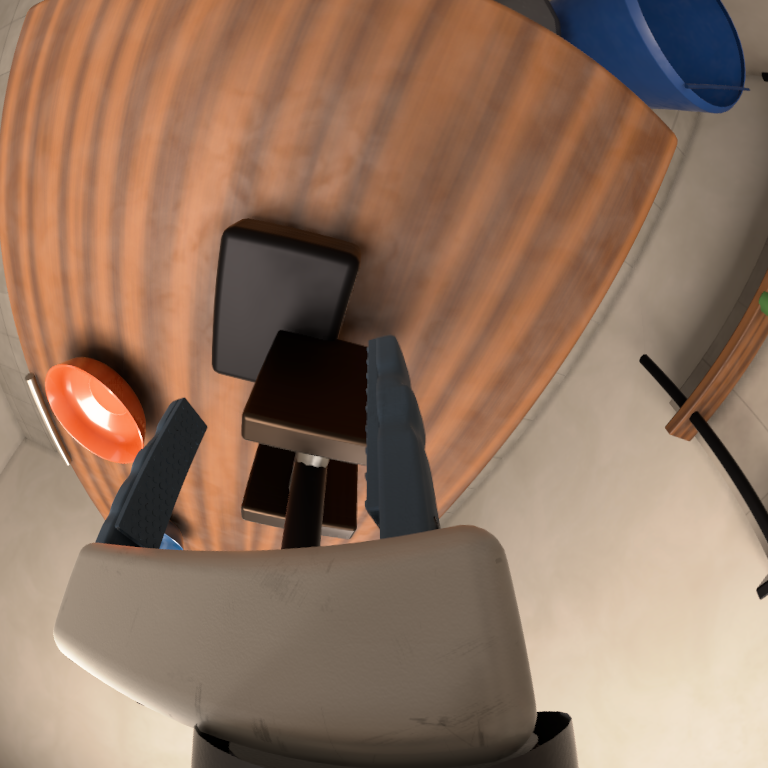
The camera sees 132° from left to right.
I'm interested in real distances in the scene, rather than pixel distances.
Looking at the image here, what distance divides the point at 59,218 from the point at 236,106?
0.778 feet

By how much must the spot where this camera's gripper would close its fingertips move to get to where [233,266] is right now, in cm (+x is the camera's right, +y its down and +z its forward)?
(-10.8, -7.8, 8.3)

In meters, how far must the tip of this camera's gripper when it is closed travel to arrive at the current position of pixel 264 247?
0.14

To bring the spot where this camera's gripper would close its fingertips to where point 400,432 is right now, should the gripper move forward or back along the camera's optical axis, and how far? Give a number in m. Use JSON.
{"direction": "back", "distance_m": 0.051}

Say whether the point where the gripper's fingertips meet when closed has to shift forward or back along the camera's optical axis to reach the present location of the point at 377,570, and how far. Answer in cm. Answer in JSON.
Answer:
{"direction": "back", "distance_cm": 8.8}

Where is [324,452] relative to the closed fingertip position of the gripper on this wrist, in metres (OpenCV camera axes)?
(-0.032, 0.051, 0.060)

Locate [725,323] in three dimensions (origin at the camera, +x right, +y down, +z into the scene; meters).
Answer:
(1.017, -0.180, 0.601)

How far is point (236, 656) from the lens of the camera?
0.129 feet

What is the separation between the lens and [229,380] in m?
0.34

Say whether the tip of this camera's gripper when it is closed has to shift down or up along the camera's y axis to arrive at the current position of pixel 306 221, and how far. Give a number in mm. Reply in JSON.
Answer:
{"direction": "up", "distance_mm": 126}

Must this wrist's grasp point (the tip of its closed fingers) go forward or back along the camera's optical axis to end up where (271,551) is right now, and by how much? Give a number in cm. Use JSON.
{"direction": "back", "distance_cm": 7.8}

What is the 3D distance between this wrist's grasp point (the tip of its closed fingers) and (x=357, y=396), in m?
0.09

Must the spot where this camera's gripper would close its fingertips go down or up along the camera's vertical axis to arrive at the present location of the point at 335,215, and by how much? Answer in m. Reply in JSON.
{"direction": "up", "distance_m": 0.129}

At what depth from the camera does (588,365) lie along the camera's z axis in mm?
1269

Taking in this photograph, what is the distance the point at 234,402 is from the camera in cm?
36.5

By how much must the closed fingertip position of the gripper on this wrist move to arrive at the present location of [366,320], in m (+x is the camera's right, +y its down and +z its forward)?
(-0.013, -0.051, 0.172)

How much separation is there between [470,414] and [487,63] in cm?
36.7

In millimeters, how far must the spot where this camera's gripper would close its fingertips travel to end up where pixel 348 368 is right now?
110

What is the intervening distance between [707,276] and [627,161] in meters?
1.02

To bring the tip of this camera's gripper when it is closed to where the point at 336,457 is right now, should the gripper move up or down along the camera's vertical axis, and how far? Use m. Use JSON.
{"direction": "down", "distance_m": 0.054}
